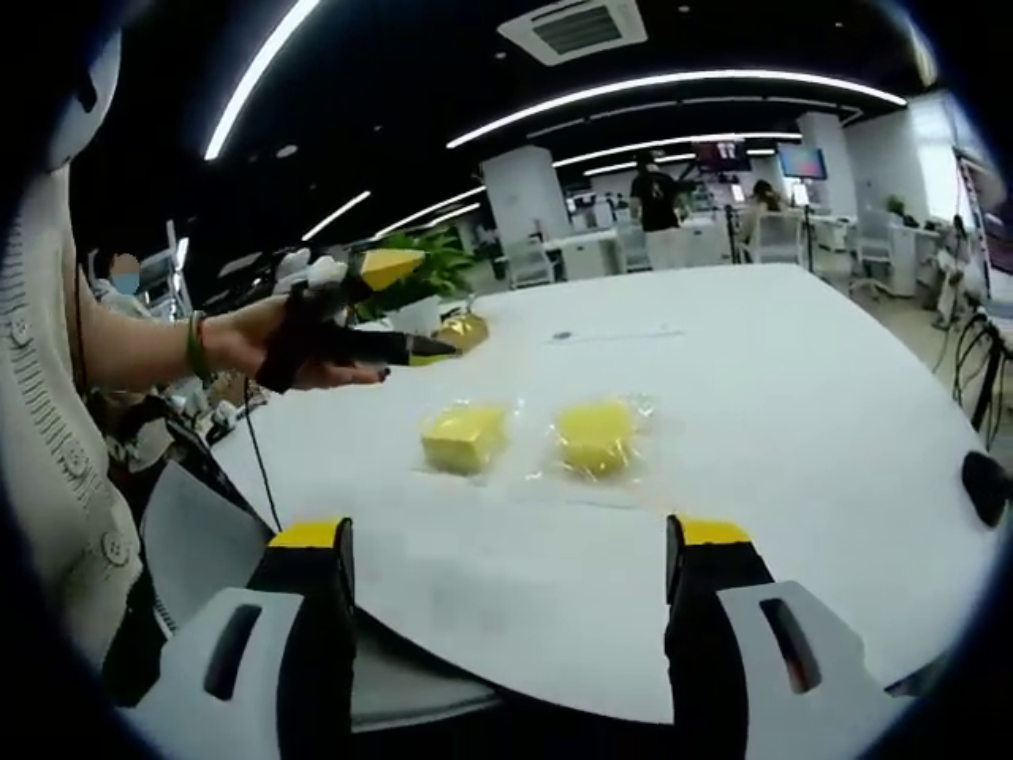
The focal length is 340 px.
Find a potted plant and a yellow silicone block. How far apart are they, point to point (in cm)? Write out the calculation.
Potted plant: at (409, 301), depth ~ 87.2 cm
Yellow silicone block: at (466, 436), depth ~ 36.8 cm
Gap across the image ~ 35.0 cm
Depth gap = 87.2 - 36.8 = 50.4 cm
Total distance = sqrt(gap across the image**2 + depth gap**2) = sqrt(35.0**2 + 50.4**2) = 61.4 cm
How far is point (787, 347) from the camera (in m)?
0.386
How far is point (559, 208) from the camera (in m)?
5.112
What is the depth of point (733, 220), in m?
2.599
